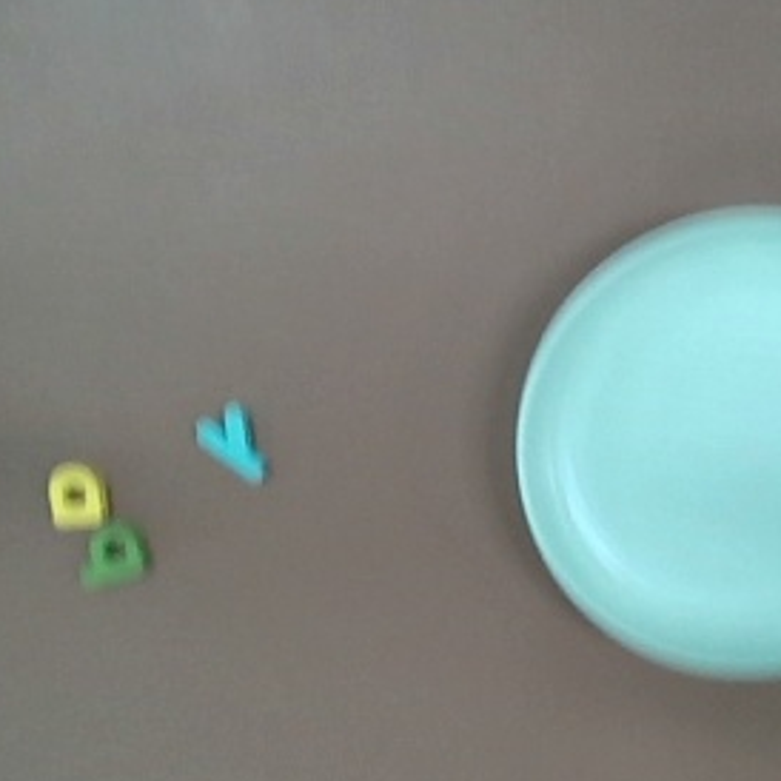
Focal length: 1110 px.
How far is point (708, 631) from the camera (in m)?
0.498
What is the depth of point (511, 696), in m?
0.522
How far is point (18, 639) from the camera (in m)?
0.532
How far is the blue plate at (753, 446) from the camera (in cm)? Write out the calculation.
Actual span ≈ 20.7 cm
Edges: (752, 206), (752, 676)
Span in the image = 676 − 206 = 470 px
Depth = focal length × actual span / span in the image = 1110 × 20.7 / 470 = 48.9 cm
